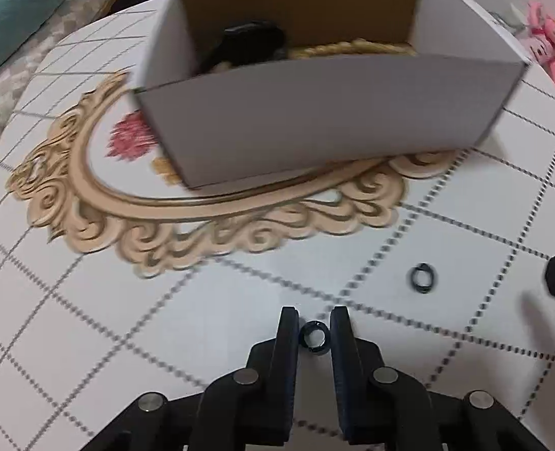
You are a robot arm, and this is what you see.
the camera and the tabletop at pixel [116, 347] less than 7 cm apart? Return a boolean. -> false
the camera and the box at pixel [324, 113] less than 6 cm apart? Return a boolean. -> false
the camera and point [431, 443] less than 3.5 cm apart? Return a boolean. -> false
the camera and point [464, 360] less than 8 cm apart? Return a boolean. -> false
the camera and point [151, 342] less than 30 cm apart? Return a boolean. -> true
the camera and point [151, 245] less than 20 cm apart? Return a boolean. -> true
